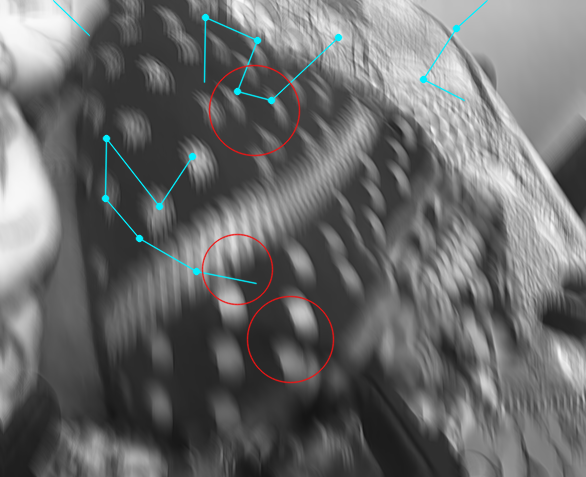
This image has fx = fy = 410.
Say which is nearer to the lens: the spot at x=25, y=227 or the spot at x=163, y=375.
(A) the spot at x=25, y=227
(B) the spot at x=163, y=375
B
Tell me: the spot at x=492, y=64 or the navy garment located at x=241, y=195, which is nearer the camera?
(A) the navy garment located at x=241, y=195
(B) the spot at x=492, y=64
A
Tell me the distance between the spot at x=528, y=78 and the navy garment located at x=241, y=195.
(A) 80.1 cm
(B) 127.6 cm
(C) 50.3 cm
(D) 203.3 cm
D
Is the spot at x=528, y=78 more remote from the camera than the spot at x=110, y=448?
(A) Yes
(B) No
A
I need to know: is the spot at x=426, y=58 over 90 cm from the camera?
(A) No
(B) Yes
A
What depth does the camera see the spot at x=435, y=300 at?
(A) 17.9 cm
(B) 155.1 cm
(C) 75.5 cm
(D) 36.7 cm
A
